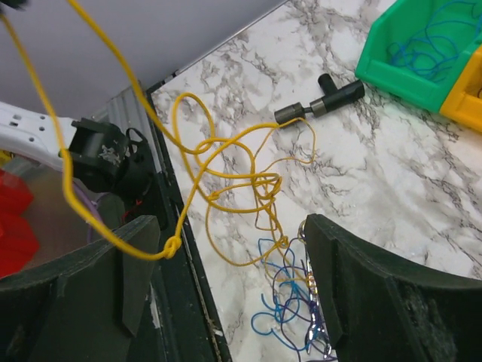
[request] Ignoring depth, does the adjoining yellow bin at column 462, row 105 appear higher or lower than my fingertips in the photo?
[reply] Higher
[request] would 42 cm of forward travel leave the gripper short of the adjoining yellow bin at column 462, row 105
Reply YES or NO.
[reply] NO
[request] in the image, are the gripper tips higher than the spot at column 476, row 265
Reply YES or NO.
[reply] YES
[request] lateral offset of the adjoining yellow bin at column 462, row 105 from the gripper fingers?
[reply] Right by 246 mm
